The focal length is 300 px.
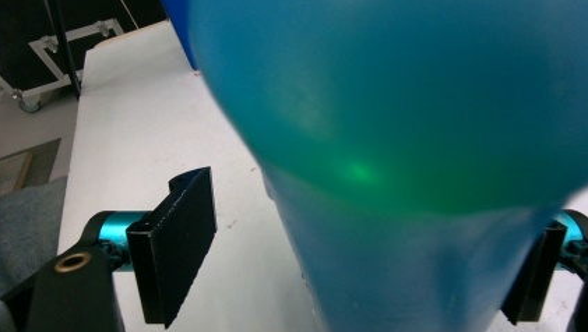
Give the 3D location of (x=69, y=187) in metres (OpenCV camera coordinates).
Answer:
(-0.198, 0.019, 0.266)

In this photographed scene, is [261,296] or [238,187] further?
[238,187]

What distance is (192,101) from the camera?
1.086 ft

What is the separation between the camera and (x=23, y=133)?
1749 mm

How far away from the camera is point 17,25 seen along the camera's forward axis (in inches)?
62.03

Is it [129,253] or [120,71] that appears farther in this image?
[120,71]

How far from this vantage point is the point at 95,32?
1.71 metres

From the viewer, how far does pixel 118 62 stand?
44.0cm

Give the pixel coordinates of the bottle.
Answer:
(418,103)

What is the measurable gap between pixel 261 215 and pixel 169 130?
152mm

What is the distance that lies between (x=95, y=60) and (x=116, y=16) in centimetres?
156.5

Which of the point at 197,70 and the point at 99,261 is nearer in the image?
the point at 99,261

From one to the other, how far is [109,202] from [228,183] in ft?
0.33

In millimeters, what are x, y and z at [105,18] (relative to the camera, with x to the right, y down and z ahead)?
(-1056, -825, 1685)

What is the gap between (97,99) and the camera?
37.0cm

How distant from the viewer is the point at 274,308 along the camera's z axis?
0.17m

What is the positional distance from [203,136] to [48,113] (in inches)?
84.94

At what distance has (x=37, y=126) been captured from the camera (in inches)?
70.15
